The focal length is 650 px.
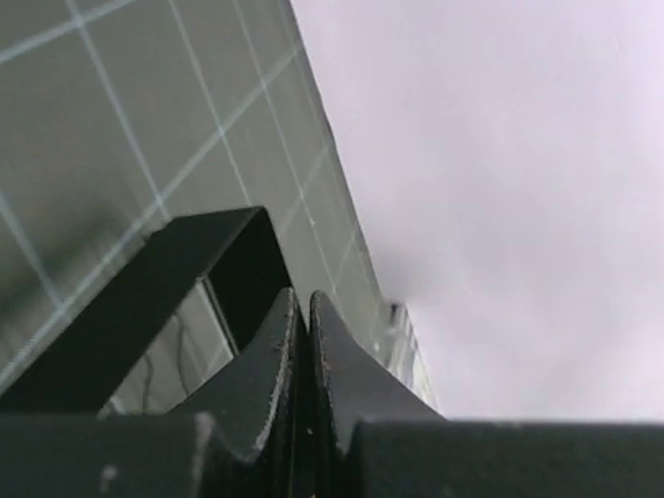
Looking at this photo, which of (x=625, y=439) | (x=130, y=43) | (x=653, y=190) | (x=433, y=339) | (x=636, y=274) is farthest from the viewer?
(x=433, y=339)

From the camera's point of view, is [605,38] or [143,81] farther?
[605,38]

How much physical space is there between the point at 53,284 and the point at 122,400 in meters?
0.072

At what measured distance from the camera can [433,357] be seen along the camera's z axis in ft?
3.181

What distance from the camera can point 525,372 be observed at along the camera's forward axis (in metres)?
0.950

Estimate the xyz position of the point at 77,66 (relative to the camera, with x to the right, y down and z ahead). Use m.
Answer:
(-0.130, -0.093, 0.320)

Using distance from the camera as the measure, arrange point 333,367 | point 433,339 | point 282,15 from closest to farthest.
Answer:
point 333,367
point 282,15
point 433,339

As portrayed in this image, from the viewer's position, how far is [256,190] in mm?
506

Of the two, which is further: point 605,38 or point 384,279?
point 384,279

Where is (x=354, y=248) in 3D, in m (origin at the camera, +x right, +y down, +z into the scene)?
(0.026, -0.002, 0.741)

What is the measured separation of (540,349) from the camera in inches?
36.22

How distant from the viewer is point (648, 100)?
2.284 ft

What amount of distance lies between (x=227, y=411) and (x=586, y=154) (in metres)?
0.742

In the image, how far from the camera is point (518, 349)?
0.929 meters

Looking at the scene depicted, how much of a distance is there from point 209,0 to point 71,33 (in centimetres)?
17.4

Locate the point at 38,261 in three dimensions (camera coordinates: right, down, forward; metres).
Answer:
(-0.130, 0.005, 0.280)

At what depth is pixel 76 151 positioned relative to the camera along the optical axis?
312 mm

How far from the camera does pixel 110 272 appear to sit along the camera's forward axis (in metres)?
0.326

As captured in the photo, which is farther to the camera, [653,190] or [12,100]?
[653,190]

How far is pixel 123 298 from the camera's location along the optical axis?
279 mm

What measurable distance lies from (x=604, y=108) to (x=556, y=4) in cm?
13.1

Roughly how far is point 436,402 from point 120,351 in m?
0.844

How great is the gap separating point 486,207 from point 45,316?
2.039ft
